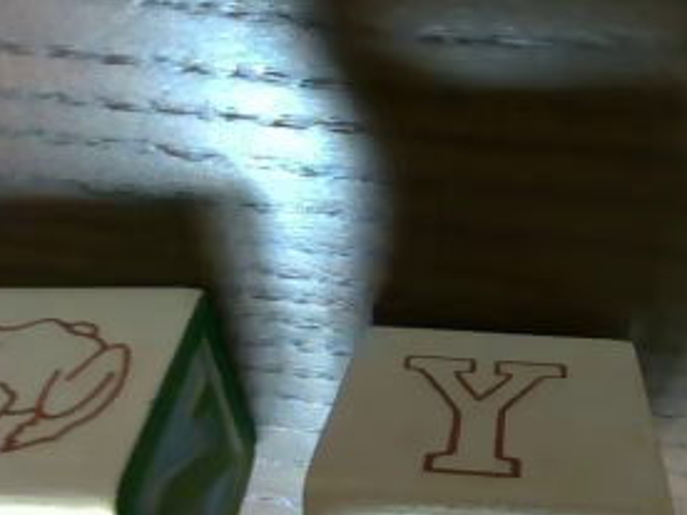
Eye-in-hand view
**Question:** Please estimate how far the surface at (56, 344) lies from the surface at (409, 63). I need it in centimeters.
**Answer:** 4.7 cm

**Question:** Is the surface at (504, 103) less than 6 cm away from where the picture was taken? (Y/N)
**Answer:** N

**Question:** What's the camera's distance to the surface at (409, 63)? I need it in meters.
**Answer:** 0.074 m

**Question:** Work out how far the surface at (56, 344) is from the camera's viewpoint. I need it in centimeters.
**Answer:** 9.0 cm

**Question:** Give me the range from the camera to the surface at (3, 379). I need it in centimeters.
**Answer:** 8.6 cm

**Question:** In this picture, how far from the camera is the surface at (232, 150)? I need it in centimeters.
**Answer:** 8.2 cm

